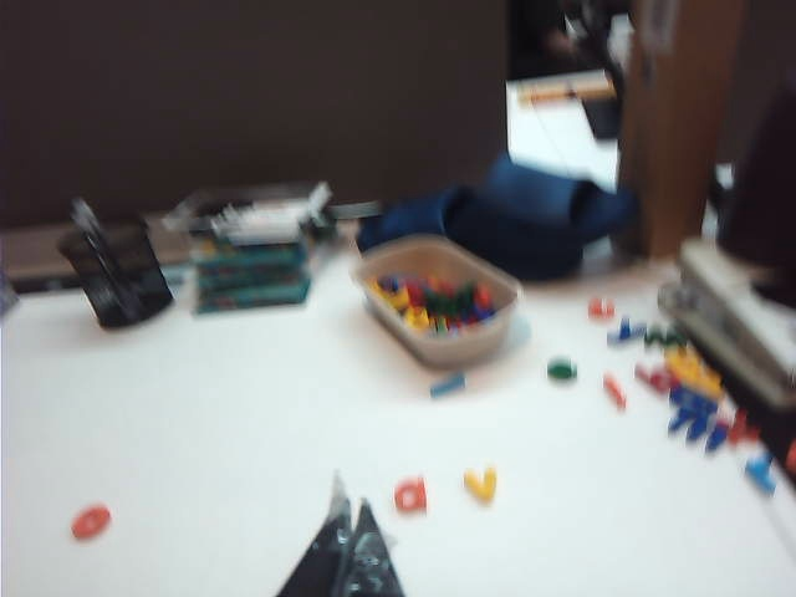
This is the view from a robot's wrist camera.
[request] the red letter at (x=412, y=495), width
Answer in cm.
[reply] 2.3 cm
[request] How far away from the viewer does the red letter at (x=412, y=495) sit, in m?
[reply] 0.381 m
